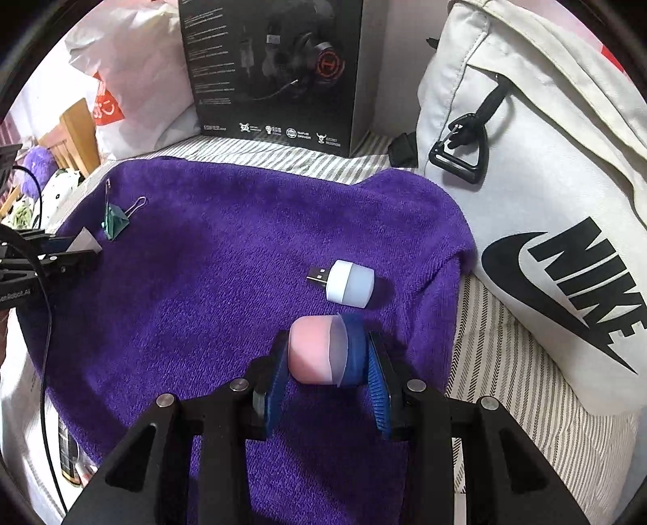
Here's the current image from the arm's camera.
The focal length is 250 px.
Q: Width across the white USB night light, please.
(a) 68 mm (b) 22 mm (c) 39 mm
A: b
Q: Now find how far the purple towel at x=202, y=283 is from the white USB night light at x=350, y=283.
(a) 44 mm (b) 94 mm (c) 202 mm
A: b
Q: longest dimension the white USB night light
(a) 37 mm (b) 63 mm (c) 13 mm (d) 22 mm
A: a
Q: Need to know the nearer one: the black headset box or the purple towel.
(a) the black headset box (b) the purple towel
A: b
